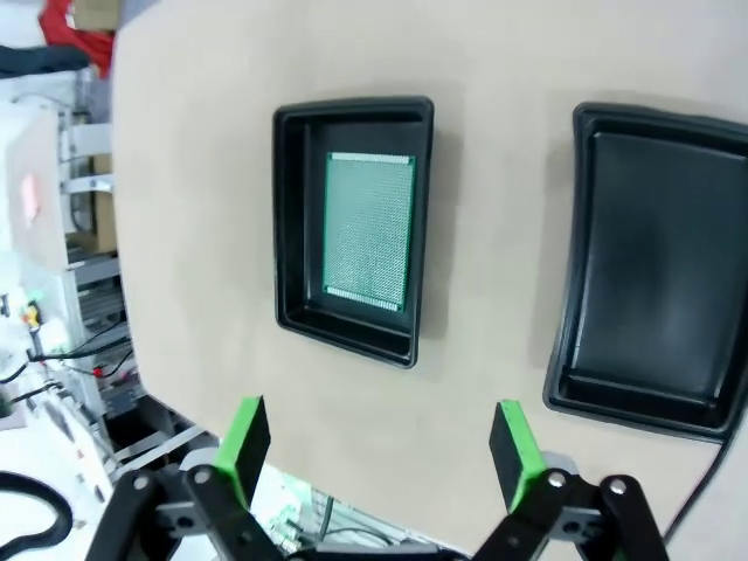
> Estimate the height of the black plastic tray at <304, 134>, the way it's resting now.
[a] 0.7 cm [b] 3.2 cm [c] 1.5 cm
[b]
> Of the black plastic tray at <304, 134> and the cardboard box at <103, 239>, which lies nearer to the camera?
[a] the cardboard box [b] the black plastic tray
[b]
